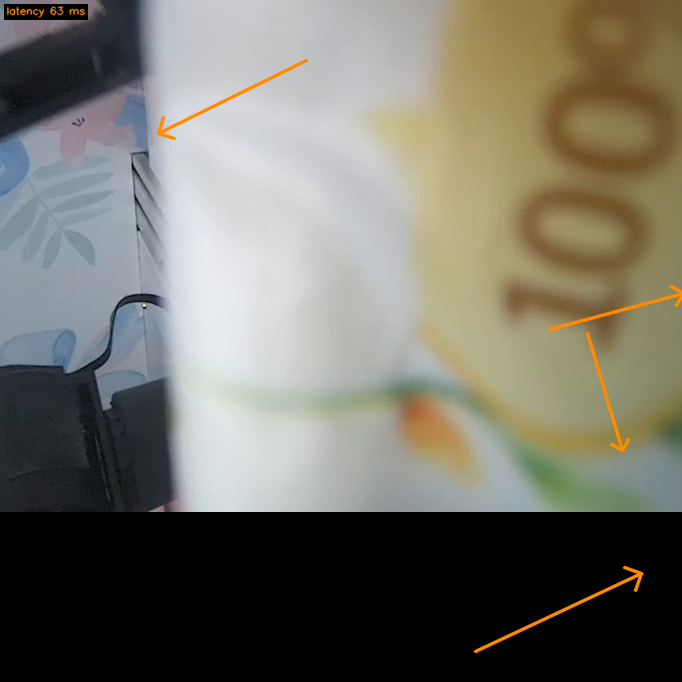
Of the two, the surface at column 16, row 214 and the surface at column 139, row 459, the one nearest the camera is the surface at column 139, row 459.
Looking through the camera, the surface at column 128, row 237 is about 25.7 inches away.
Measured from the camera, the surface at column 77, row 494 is 13.3 inches away.
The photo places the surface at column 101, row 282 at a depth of 26.0 inches.
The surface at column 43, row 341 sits 26.1 inches from the camera.
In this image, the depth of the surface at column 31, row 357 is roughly 26.1 inches.
